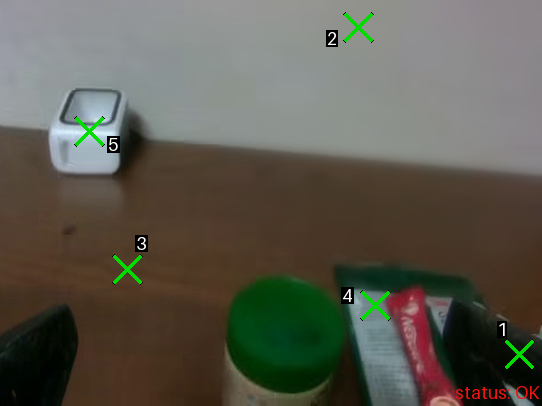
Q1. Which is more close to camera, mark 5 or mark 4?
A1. Between mark 5 and mark 4, the lens is nearest to mark 4.

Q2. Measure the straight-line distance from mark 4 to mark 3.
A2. Between mark 4 and mark 3, the distance is 22.9 centimeters.

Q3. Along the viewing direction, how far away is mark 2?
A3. The distance between the lens and mark 2 is 52.5 centimeters.

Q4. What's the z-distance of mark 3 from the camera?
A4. Mark 3 is at a depth of 34.2 centimeters.

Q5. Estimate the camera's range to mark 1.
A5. The distance between the camera and mark 1 comes out to 7.0 centimeters.

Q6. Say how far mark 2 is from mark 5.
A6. Mark 2 and mark 5 sit about 39.6 centimeters from each other.

